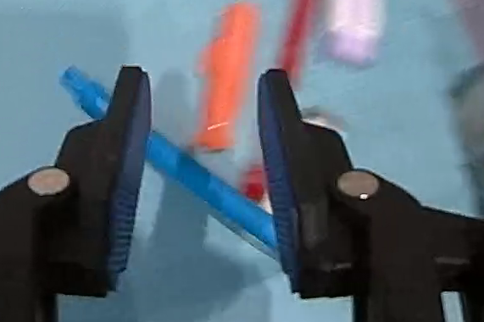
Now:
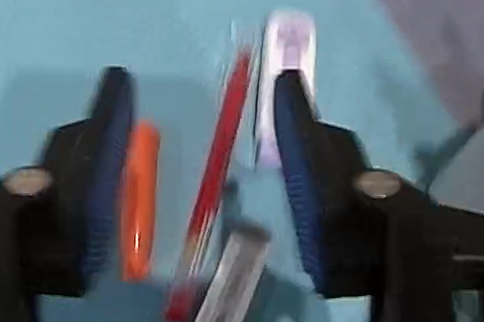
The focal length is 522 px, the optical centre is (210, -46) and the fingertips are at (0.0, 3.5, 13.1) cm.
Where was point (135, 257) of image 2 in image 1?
[217, 126]
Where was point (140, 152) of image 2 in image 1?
[223, 28]
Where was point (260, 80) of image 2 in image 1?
out of view
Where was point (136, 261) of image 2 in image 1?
[218, 130]
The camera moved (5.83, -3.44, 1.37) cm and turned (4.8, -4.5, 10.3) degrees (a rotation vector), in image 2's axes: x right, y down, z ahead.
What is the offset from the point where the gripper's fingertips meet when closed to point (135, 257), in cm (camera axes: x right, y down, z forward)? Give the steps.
Same point in image 1: (217, 126)
Lens distortion: too large to triangulate
Estimated depth: about 16.7 cm
Right of the camera: about -2.8 cm
Down from the camera: about 11.2 cm
From the fingertips = (right, down, depth) - fingertips = (-2.8, 11.2, 16.7) - (0.0, 3.5, 13.1) = (-2.8, 7.7, 3.6) cm
Would closing now pinch that exact spot? no
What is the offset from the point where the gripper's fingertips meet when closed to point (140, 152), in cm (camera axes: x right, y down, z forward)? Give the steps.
Same point in image 1: (223, 28)
Lens distortion: significant, but it mostly cancels in the depth
With the camera's turn undone = (223, 28) rotated by (-4.8, 4.5, -10.3) degrees = (282, 66)
Disparity in x = 282 - 140 = 142 px
Pixels from centre = 282 - 210 = 72 px
Depth = (focal length * move right - pixels from centre * move ahead) / disparity = (522 * 5.83 - 72 * 1.37) / 142 = (3043.26 - 98.64) / 142 = 2944.62 / 142 = 20.7 cm
Right of the camera: about -2.9 cm
Down from the camera: about 8.3 cm
From the fingertips = (right, down, depth) - fingertips = (-2.9, 8.3, 20.7) - (0.0, 3.5, 13.1) = (-2.9, 4.8, 7.6) cm
Would closing now pinch that exact spot? no
